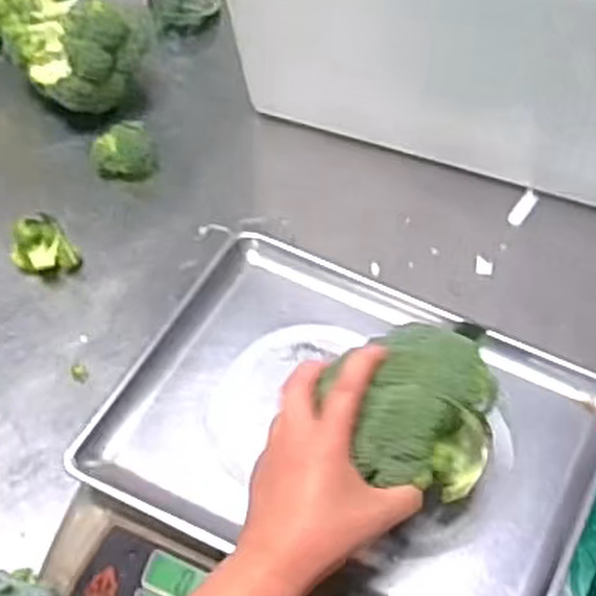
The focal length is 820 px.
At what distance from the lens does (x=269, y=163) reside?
35.46 inches

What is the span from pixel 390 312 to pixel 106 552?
272 mm

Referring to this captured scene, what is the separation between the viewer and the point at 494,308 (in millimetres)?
771

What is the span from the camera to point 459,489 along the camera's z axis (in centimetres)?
51.1

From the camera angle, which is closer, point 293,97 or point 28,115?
point 293,97

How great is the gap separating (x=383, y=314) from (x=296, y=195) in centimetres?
26.3

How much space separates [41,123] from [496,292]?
20.45 inches

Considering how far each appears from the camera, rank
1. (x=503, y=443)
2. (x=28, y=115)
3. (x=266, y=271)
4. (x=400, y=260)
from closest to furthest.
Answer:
(x=503, y=443) → (x=266, y=271) → (x=400, y=260) → (x=28, y=115)

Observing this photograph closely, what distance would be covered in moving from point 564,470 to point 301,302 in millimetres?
239

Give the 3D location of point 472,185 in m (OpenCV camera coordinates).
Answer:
(0.185, -0.116, 0.868)

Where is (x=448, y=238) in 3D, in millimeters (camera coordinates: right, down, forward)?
(152, -58, 823)

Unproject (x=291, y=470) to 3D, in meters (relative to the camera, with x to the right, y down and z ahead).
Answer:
(-0.003, 0.098, 0.462)

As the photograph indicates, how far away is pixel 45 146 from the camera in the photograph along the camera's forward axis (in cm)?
93.4

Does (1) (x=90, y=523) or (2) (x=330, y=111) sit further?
(2) (x=330, y=111)

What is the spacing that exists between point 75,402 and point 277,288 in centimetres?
21.4

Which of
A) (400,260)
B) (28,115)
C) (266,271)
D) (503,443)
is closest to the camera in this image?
(503,443)

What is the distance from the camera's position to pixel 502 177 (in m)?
0.841

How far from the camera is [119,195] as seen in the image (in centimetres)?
88.1

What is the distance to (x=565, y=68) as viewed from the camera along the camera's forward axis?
0.710 meters

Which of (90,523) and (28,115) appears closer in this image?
(90,523)

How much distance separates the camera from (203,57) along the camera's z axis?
1.009 metres

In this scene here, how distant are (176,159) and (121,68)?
100 millimetres

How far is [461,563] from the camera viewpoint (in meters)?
0.526
